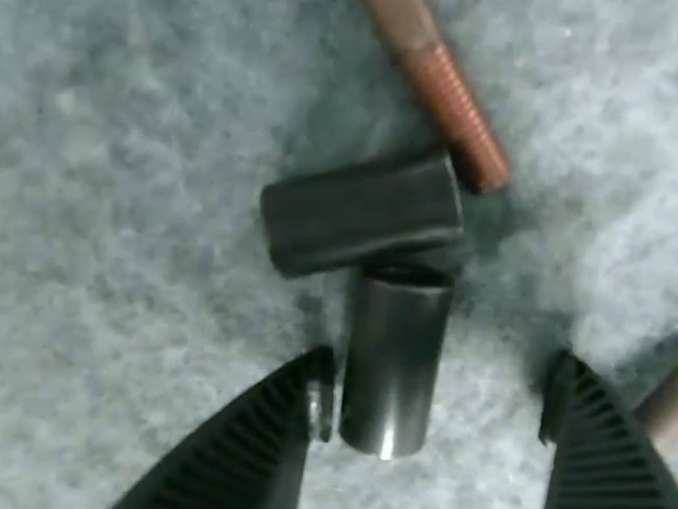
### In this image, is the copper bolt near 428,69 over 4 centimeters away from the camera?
yes

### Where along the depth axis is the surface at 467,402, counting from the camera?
11.9 centimeters

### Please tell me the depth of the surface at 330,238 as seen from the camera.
9.9 centimeters

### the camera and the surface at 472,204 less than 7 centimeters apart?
no

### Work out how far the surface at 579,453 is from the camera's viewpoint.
8.9 centimeters

